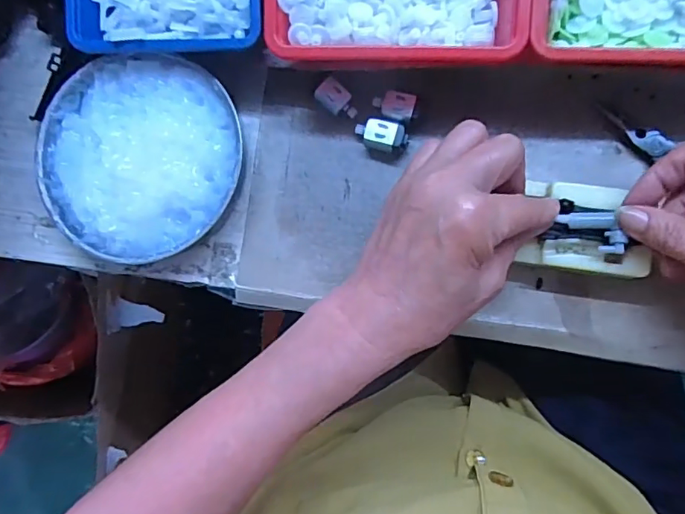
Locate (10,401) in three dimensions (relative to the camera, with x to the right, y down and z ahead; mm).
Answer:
(-492, 214, 794)

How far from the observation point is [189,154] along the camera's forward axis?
13.08 inches

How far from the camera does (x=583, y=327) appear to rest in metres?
0.31

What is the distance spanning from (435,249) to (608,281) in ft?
0.47

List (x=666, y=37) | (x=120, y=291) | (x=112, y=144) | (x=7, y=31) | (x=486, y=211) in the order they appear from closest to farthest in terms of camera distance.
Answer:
(x=486, y=211)
(x=666, y=37)
(x=112, y=144)
(x=7, y=31)
(x=120, y=291)

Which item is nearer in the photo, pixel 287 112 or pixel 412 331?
pixel 412 331

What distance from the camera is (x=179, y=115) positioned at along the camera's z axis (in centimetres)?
33.4

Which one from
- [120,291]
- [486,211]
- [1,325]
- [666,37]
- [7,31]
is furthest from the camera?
[1,325]

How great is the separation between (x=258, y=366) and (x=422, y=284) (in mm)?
96

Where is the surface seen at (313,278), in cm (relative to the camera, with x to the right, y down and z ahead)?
(-1.8, 1.4, 33.6)

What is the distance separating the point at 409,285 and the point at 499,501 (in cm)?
11.4

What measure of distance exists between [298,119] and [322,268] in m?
0.10

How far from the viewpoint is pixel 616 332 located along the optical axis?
308mm

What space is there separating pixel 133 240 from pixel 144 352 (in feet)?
1.76

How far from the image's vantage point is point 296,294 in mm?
340

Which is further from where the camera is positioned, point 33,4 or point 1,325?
point 1,325

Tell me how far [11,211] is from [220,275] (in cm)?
16.3

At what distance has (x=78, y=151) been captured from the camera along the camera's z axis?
0.35m

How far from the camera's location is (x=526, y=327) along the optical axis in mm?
315

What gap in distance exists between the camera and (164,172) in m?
0.33

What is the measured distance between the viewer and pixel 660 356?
306 mm

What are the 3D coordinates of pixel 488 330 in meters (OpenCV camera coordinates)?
(0.091, 0.045, 0.316)

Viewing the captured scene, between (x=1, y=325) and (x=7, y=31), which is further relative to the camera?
(x=1, y=325)
